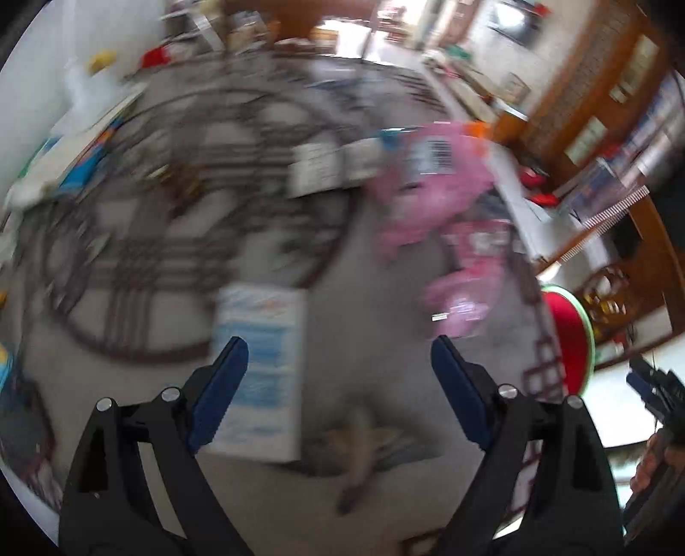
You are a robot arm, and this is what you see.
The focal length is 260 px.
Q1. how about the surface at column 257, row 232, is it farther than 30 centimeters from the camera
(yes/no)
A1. no

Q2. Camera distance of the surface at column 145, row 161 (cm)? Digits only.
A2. 24.8

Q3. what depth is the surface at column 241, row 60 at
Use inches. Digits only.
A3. 16.7

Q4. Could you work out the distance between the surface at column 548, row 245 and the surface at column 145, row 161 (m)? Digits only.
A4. 2.200

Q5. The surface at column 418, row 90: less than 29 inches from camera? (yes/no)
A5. yes

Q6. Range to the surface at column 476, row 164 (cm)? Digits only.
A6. 20.2

